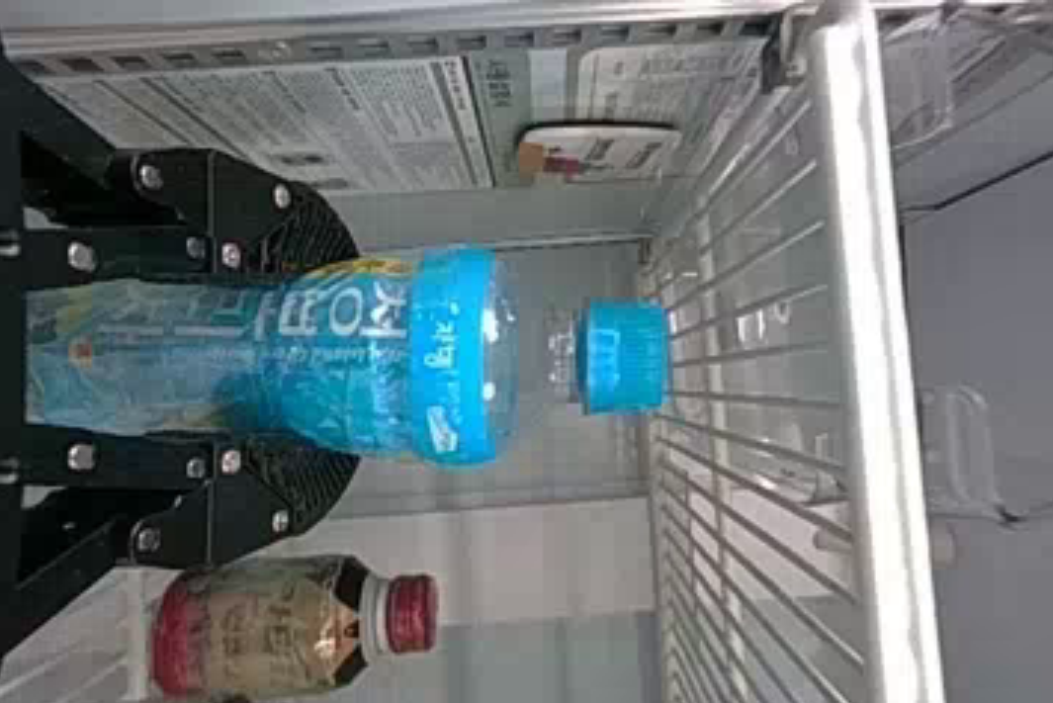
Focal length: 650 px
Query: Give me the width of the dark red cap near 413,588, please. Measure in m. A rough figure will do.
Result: I'd put it at 0.02 meters.
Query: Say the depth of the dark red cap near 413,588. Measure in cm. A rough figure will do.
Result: I'd estimate 33 centimeters.
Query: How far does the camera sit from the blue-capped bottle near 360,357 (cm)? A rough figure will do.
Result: About 14 centimeters.
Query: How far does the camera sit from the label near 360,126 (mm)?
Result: The camera is 248 millimeters from the label near 360,126.
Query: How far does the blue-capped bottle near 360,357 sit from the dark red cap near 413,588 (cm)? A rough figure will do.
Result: Around 22 centimeters, point to point.
